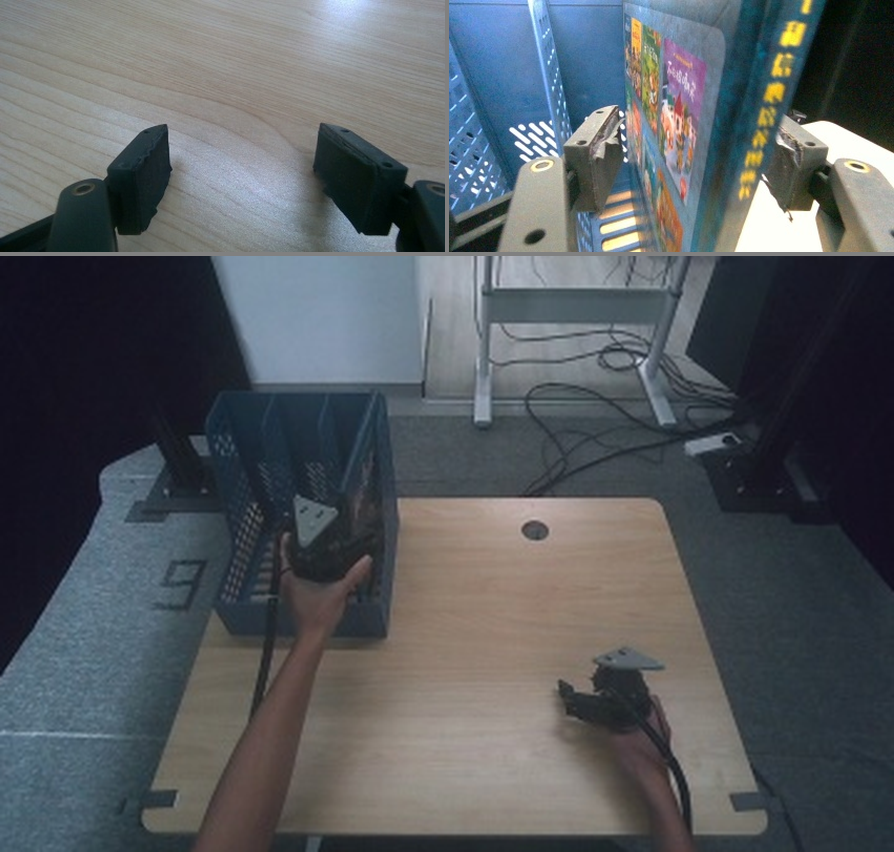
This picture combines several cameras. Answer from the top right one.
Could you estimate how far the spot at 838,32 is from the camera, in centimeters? Maybe 122 centimeters.
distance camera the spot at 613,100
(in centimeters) Close to 27 centimeters.
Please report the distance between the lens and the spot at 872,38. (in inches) Close to 44 inches.
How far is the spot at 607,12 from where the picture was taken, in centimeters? Estimated at 23 centimeters.
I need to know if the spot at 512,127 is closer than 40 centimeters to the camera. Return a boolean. True
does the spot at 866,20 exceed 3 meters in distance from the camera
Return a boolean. False
